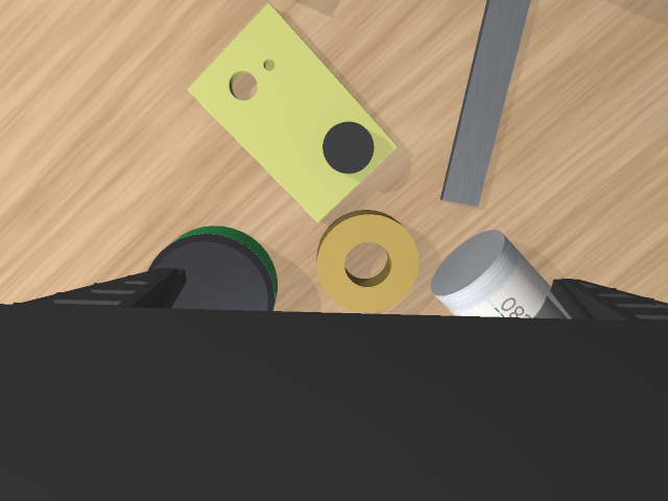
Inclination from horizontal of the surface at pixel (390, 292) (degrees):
0°
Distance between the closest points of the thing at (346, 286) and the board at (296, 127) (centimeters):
1 centimeter
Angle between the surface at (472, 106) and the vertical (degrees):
90°
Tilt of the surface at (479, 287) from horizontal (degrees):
11°
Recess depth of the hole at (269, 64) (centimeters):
1 centimeter
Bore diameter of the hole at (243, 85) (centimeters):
2 centimeters
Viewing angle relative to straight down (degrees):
14°
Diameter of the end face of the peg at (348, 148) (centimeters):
3 centimeters
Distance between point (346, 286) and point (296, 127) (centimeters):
11 centimeters
